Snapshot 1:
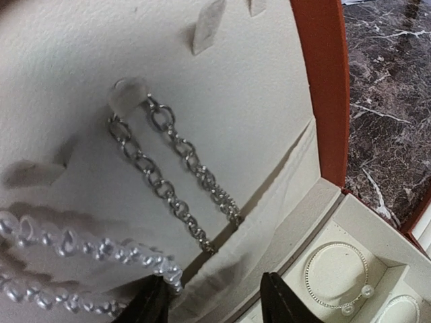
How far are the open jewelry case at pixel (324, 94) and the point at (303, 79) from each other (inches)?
0.5 in
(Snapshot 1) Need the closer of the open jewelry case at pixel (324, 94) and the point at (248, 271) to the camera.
the open jewelry case at pixel (324, 94)
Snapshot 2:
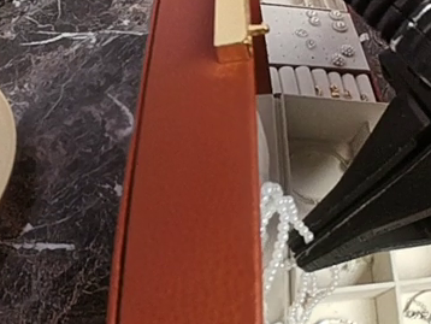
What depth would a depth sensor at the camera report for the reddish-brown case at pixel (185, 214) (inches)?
3.2 in
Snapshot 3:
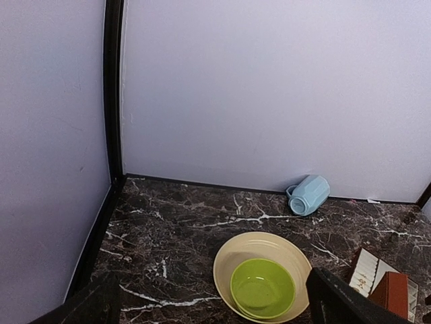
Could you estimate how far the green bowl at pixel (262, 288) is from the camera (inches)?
14.2 in
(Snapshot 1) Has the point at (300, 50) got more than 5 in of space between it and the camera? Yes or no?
no
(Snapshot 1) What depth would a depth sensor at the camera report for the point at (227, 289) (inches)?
4.5 in
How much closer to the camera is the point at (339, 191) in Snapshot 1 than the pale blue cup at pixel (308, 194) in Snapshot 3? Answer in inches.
15.2 in
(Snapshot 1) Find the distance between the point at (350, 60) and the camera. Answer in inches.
10.7 in
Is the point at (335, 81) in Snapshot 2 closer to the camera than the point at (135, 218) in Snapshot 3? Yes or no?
yes
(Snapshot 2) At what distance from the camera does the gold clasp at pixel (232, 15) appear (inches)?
3.9 in
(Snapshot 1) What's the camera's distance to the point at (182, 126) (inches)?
2.6 in
